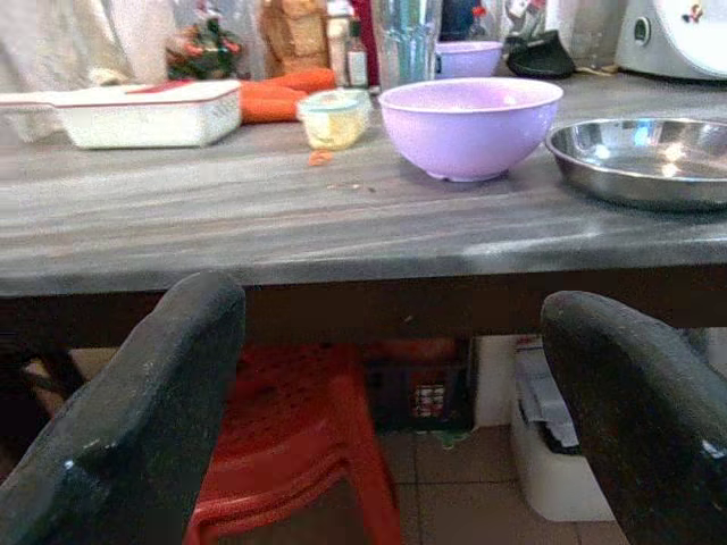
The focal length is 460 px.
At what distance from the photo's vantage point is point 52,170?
49.3 centimetres

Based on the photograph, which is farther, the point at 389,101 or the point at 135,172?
the point at 135,172

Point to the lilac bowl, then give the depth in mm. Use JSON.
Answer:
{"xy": [468, 126], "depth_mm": 313}

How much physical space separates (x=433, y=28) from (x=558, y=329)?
525 mm

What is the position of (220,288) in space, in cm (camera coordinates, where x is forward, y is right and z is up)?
(8.8, -2.8, -0.3)

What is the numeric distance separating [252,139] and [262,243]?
0.292 metres

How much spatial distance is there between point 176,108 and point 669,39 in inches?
24.36

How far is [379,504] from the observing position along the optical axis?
2.093 feet

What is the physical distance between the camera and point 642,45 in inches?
26.00

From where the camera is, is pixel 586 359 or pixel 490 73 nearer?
pixel 586 359

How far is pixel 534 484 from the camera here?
31.75 inches

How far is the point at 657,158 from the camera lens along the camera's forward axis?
0.362 m

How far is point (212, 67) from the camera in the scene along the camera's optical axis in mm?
700

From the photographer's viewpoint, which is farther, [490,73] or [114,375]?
[490,73]

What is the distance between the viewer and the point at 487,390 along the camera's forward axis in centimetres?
93.7

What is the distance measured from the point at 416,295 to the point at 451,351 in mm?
703

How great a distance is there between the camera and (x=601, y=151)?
0.373 m

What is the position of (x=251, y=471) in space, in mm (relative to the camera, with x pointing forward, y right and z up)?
(492, -124, -216)
